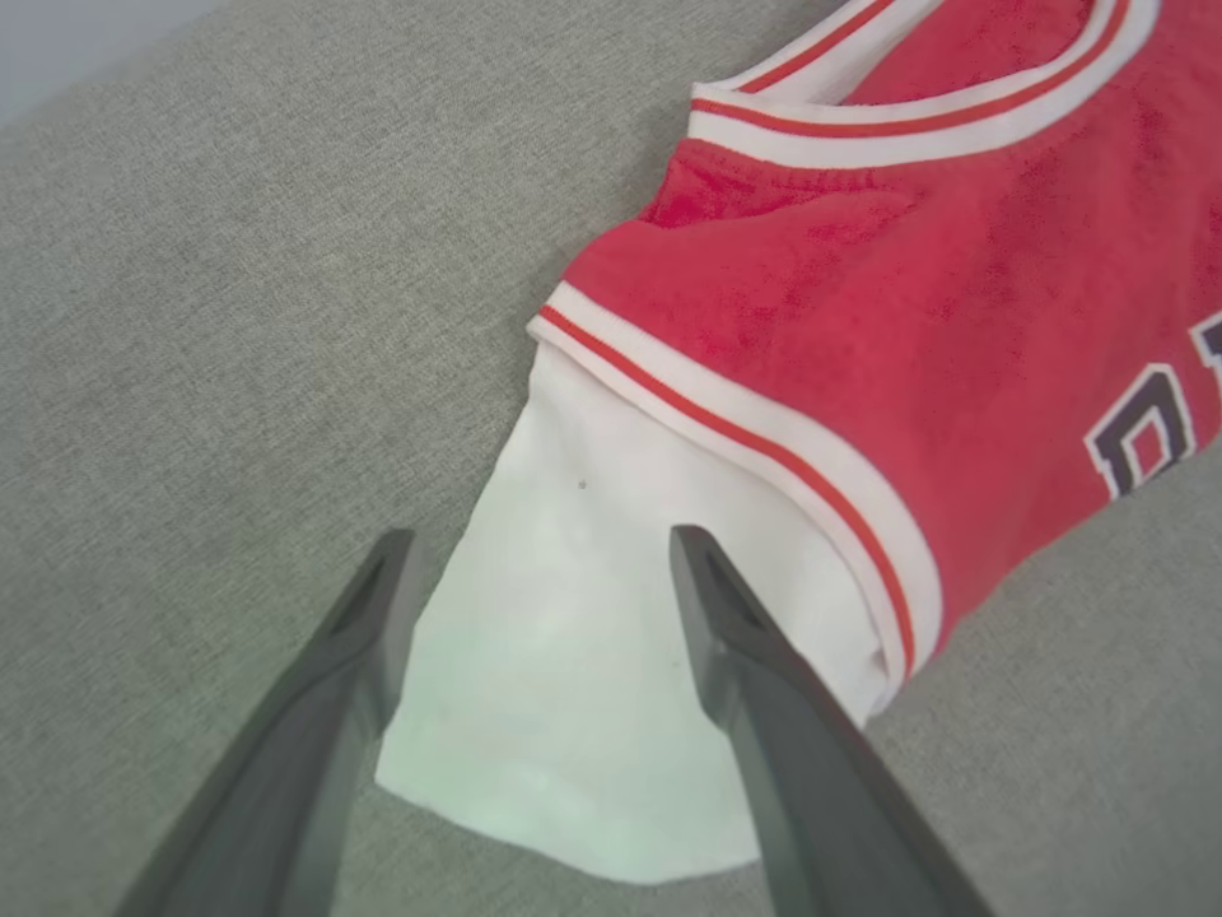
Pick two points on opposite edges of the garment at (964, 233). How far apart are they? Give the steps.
Physical size ≈ 17.2 cm
Opposite edges: (773, 56), (1197, 449)
Size in pixels = √((1197 − 773)² + (449 − 56)²) = 578 px
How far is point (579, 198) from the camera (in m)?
0.202
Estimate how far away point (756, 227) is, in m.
0.171
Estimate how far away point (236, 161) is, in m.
0.198
